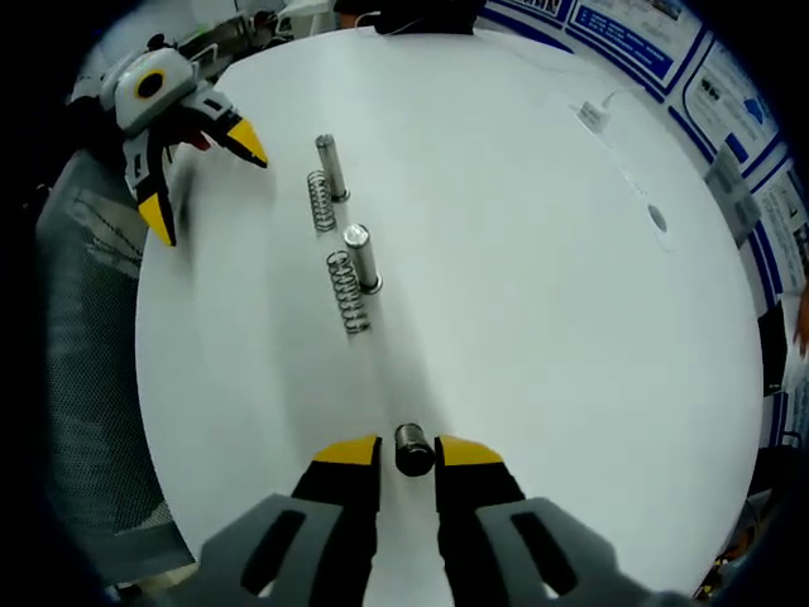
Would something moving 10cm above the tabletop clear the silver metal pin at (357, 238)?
Yep.
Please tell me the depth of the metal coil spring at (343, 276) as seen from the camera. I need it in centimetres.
16.8cm.
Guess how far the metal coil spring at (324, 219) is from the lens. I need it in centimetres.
17.8cm.
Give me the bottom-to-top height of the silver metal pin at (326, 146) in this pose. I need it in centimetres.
5.9cm.
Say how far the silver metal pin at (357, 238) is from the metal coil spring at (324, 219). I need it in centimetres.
8.4cm.
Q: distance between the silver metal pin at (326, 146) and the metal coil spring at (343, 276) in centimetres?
8.4cm.
